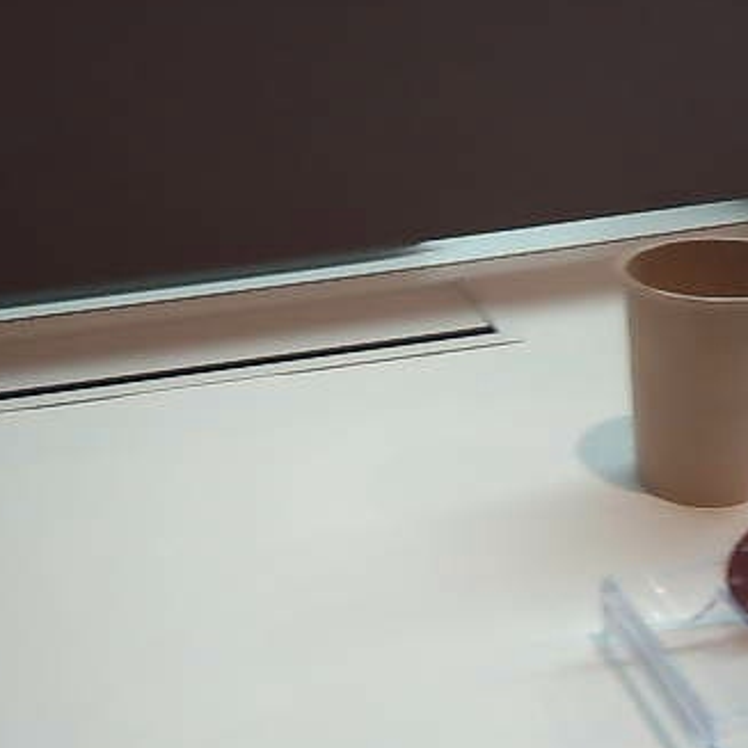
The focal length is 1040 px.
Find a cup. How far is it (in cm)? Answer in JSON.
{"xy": [712, 305], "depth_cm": 37.3}
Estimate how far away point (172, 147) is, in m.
0.644
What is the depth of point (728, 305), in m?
0.372
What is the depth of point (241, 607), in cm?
39.1
